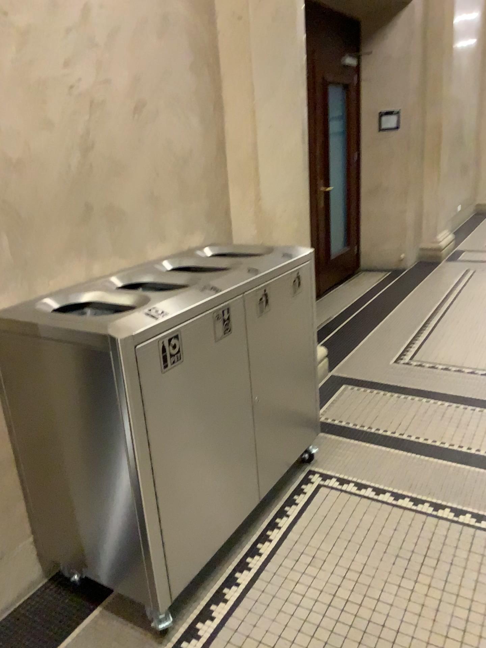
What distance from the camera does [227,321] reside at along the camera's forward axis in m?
1.78

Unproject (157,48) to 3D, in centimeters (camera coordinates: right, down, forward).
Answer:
(-35, -112, 219)

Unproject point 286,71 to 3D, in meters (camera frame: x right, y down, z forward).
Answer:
(0.22, -1.32, 2.83)

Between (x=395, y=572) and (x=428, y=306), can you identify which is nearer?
(x=395, y=572)

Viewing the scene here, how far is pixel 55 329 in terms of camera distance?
1.47 meters

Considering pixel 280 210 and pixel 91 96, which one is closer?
pixel 91 96

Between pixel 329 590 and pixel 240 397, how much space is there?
706 millimetres

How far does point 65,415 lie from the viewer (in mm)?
1562

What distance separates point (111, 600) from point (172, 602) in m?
0.23

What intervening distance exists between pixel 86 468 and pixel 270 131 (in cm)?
191

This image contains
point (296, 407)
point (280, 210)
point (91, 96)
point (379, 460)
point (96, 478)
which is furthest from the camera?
point (280, 210)

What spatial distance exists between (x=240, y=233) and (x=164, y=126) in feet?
2.15

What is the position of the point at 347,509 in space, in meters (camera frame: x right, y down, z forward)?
(0.42, 0.76, 2.19)

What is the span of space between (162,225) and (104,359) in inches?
42.1

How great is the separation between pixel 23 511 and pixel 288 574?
945 mm

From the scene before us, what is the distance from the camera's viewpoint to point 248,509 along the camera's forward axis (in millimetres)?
2096

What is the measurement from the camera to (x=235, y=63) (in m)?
2.53

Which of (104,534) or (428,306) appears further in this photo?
(428,306)

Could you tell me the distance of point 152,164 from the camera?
224 centimetres

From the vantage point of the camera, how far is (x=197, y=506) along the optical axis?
174cm

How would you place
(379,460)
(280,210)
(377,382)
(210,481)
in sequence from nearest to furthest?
(210,481) → (379,460) → (280,210) → (377,382)

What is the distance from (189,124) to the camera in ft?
7.97

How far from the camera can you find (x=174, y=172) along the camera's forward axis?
237cm
